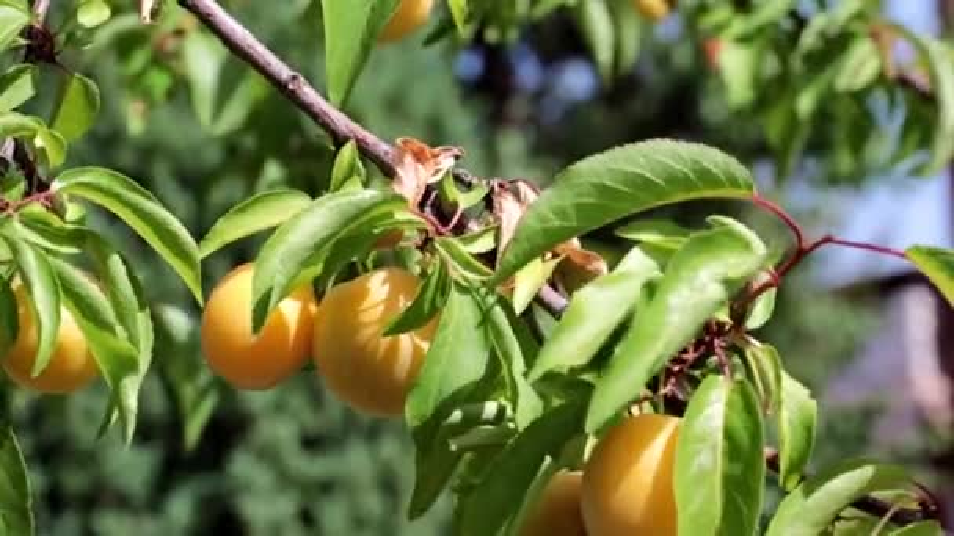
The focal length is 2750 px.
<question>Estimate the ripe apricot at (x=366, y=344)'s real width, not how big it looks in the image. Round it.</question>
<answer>It's about 4cm across.</answer>
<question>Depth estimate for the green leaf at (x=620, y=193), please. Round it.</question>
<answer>Somewhere near 77cm.</answer>
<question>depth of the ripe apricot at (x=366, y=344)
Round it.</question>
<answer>The camera is 84cm from the ripe apricot at (x=366, y=344).</answer>
